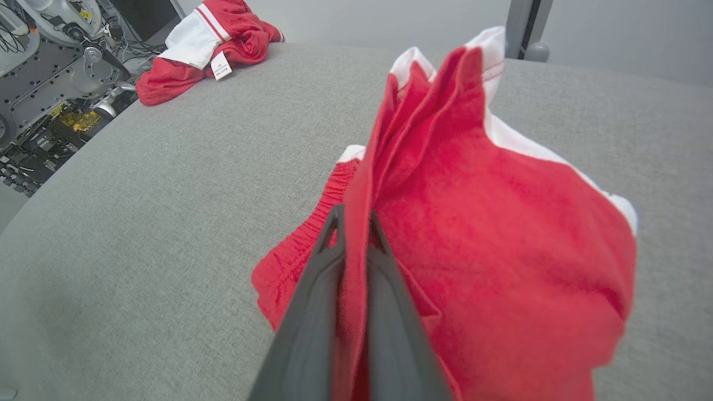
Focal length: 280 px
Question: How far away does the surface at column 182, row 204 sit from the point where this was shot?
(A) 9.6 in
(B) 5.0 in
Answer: A

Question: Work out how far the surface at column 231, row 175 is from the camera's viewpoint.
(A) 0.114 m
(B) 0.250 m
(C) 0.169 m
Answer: B

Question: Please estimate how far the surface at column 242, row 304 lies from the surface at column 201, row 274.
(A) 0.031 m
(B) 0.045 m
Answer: B

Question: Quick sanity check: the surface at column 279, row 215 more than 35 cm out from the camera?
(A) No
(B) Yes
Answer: A

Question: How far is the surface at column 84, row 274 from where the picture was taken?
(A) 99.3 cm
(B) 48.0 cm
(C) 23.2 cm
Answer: C

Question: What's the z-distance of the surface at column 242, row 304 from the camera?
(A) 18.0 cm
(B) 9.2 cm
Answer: A

